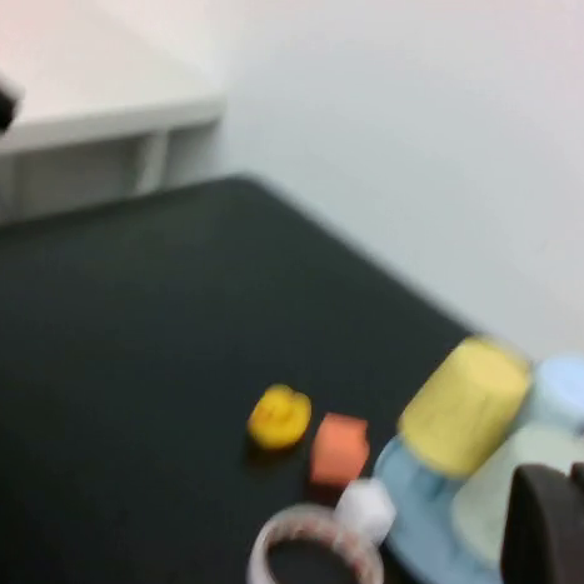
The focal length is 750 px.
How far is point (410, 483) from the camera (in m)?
0.571
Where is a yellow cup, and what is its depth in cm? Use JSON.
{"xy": [458, 418], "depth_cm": 52.4}
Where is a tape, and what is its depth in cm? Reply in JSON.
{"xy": [303, 522], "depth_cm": 51.2}
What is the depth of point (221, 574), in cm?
47.8
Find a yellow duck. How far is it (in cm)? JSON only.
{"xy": [280, 418], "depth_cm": 58.2}
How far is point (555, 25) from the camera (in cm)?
67.1
